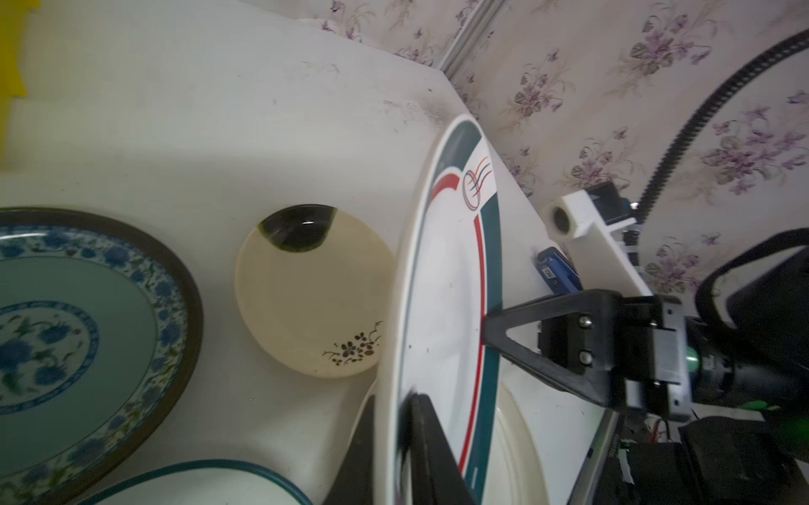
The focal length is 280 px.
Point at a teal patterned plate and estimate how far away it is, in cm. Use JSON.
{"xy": [102, 306], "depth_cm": 17.4}
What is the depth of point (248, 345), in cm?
20.8
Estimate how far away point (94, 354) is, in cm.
16.2
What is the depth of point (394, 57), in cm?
59.2
